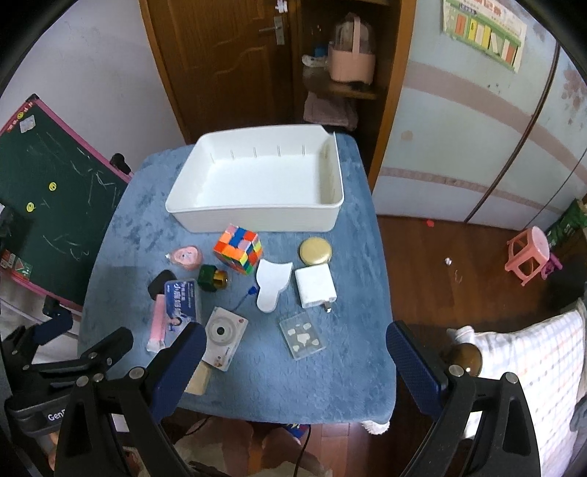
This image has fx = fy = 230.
Input: At which pixel can you see the table, and how far away, in cm? Write skip for anything that's not in the picture.
Output: <330, 385>, 28.6 centimeters
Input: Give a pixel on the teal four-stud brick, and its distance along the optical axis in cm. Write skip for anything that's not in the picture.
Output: skip
